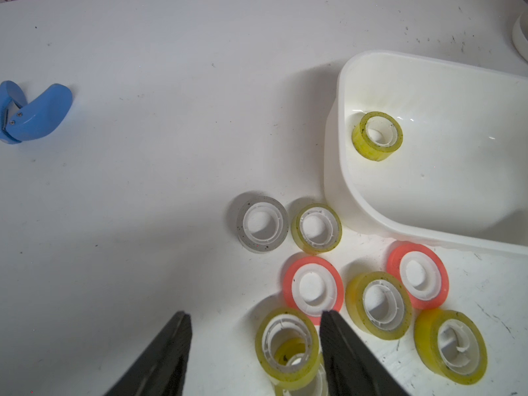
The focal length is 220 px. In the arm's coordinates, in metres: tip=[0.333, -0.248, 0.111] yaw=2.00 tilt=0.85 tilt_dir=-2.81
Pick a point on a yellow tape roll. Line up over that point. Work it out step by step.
Yellow tape roll: at (449, 340)
Spot straight below the gripper: (245, 303)
Gap right in the picture ≈ 0.181 m
Gap up in the picture ≈ -0.031 m
Picture right, in the arm's axes = (cos(yaw), sin(yaw)) = (cos(2.00), sin(2.00)) = (-0.416, 0.909)
Picture up, in the arm's axes = (-sin(yaw), cos(yaw)) = (-0.909, -0.416)
Move = gap right × picture right + gap up × picture up = 0.181 × (-0.416, 0.909) + (-0.031) × (-0.909, -0.416) = (-0.047, 0.177) m
Goal = tip + move = (0.333, -0.248) + (-0.047, 0.177) = (0.286, -0.071) m
Length of the move = √((-0.047)² + 0.177²) = 0.183 m
Lined up to begin with (within 0.02 m)? 0.183 ≥ 0.02, so no
